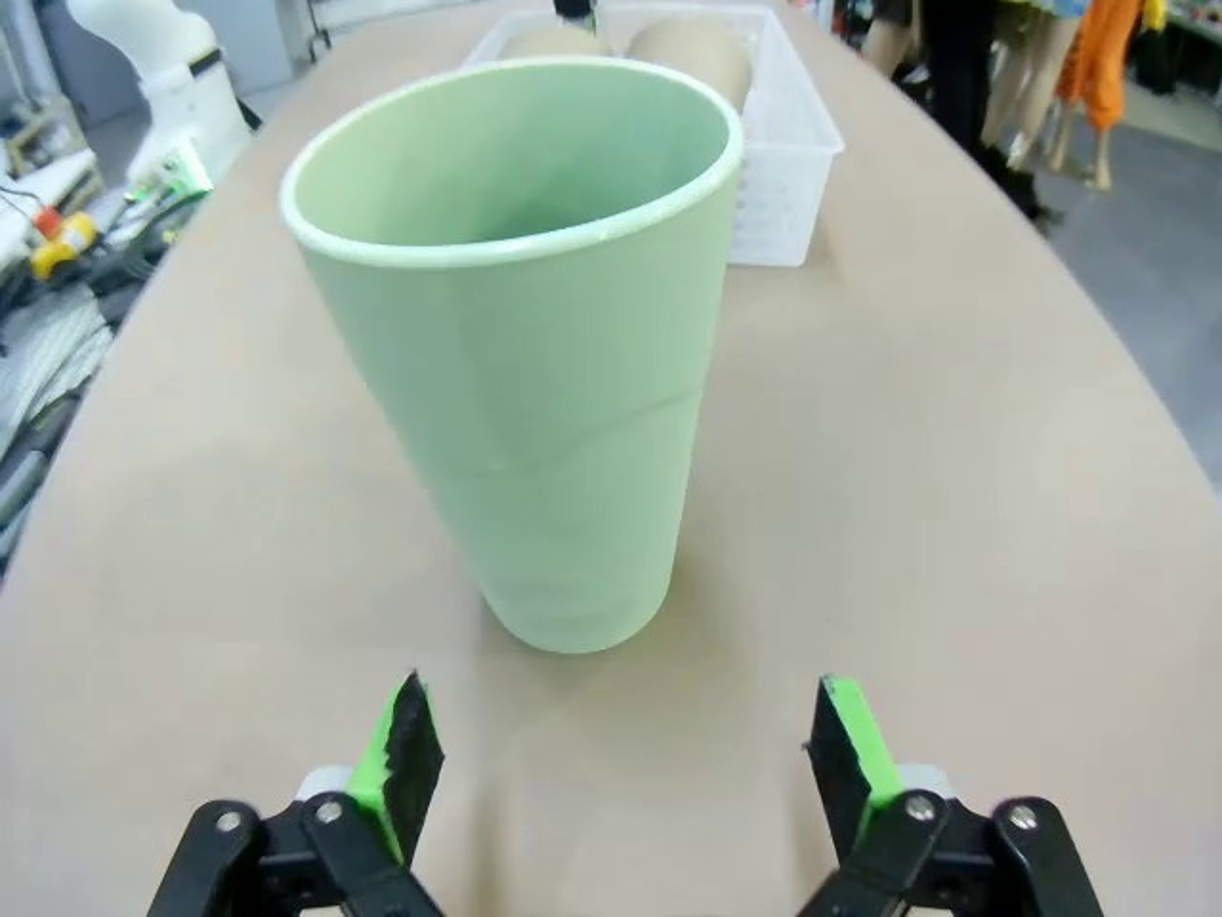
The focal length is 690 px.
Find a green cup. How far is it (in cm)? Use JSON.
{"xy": [545, 352], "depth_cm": 10.7}
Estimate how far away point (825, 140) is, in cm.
28.9
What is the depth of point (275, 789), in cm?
19.6
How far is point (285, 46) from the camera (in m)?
2.961
